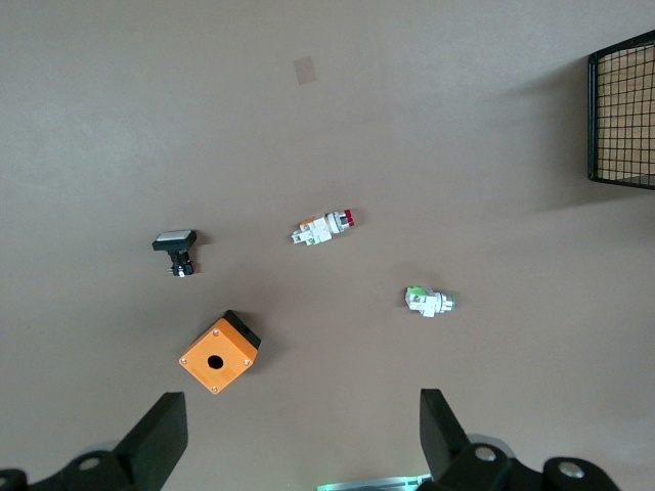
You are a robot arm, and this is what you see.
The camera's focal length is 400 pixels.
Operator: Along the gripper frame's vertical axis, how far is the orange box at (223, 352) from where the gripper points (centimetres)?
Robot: down by 10.8
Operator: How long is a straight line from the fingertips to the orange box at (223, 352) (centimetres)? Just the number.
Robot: 40.1
